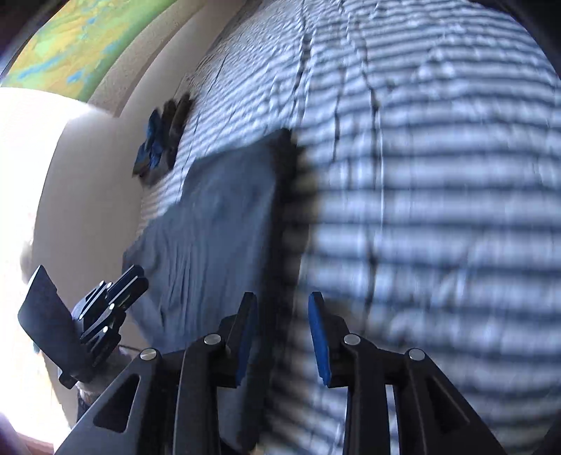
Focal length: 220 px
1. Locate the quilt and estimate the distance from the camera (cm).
(438, 209), 9 centimeters
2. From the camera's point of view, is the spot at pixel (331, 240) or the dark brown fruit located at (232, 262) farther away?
I can't answer that: there isn't a dark brown fruit in the photo.
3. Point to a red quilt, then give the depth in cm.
The camera can't see the red quilt from here.
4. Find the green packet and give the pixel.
I can't see the green packet here.
